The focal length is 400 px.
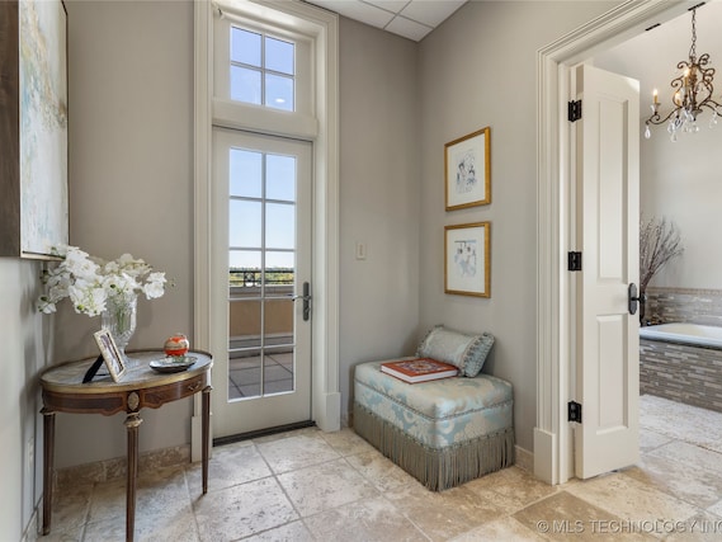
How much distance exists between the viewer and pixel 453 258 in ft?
9.02

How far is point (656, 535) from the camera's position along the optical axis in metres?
1.66

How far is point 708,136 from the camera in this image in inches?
162

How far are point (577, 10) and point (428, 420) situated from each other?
217 cm

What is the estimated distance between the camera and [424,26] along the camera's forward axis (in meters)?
2.90

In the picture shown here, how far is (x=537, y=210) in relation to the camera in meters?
2.16

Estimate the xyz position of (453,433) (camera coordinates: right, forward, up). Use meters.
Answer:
(0.48, 2.06, -0.83)

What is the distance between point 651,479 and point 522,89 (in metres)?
2.22

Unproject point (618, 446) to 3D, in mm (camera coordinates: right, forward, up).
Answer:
(1421, 2204, -966)

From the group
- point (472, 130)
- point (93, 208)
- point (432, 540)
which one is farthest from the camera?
point (472, 130)

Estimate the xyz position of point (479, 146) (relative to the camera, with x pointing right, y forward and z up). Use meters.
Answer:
(0.75, 2.54, 0.79)

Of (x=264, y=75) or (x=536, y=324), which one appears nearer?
(x=536, y=324)

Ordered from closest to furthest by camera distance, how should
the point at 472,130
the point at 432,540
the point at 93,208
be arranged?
the point at 432,540, the point at 93,208, the point at 472,130

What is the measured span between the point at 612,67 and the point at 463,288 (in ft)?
8.36

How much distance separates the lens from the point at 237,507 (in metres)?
1.88

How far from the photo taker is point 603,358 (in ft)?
7.12

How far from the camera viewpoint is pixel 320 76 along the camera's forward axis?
2.78 meters

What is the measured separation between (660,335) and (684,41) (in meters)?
2.37

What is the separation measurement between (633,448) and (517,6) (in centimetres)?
260

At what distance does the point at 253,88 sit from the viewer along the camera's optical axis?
2658 millimetres

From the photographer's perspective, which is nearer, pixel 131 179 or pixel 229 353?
pixel 131 179

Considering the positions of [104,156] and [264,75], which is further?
[264,75]

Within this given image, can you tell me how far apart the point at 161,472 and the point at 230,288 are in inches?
43.2
